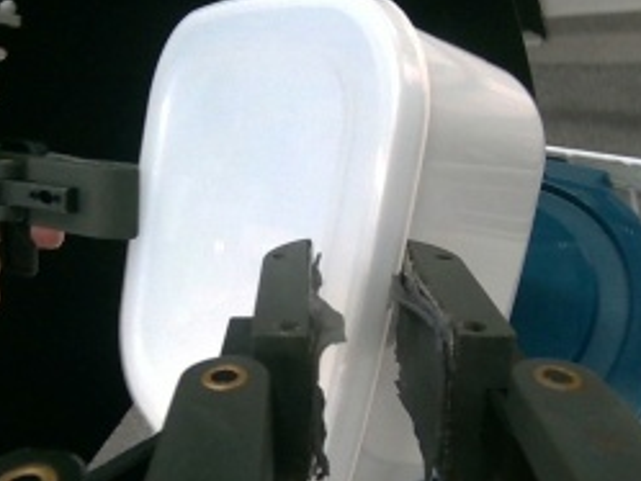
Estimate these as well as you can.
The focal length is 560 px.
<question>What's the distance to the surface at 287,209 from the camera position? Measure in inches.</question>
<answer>5.5</answer>
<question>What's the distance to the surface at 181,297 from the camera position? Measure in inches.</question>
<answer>7.4</answer>
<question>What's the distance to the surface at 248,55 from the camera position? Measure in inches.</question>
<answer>6.0</answer>
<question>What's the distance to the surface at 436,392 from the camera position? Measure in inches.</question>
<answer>3.1</answer>
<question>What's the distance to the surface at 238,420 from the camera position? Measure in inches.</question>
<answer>2.3</answer>
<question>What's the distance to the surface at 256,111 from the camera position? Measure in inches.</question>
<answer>6.0</answer>
